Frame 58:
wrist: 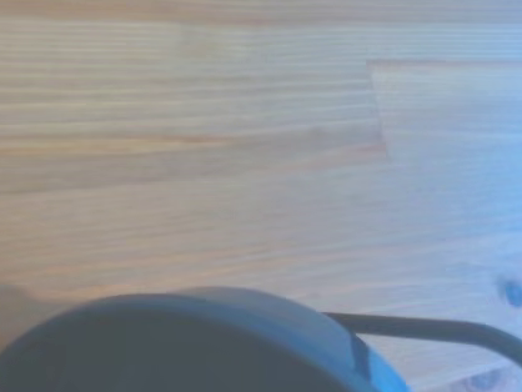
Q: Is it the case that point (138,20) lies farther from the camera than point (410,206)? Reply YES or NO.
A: NO
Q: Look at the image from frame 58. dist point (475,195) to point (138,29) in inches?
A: 6.7 inches
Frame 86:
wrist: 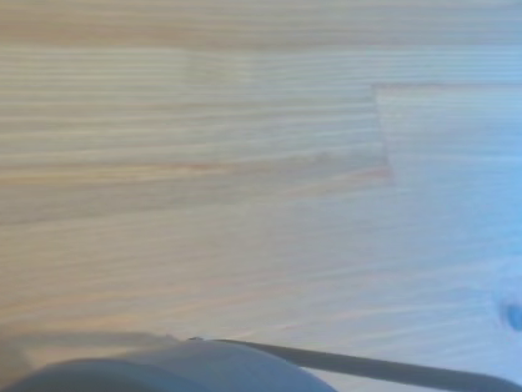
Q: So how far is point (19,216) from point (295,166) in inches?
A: 4.4 inches
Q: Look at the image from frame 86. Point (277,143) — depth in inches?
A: 11.7 inches
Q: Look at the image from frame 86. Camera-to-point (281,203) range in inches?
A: 11.5 inches
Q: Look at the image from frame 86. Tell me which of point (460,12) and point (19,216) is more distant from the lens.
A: point (460,12)
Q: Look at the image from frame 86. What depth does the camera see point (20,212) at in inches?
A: 9.2 inches
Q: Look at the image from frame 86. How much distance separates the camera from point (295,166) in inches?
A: 11.8 inches
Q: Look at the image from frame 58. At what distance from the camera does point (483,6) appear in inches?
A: 15.3 inches
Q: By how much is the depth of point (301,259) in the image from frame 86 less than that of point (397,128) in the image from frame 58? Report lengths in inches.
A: 1.8 inches
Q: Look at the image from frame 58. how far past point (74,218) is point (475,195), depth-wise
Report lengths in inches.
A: 4.3 inches
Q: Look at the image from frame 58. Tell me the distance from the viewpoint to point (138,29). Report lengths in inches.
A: 10.8 inches
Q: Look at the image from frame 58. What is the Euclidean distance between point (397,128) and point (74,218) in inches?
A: 6.1 inches
